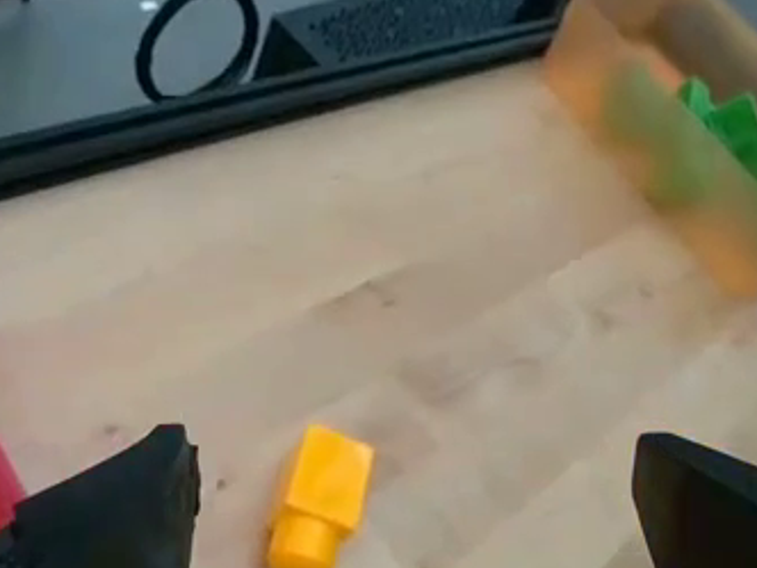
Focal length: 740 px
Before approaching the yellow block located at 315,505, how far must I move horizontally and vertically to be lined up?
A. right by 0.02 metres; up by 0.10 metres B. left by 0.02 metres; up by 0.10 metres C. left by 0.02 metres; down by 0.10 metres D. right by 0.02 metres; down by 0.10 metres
C
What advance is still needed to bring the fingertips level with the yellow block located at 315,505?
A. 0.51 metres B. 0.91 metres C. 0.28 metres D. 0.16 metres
D
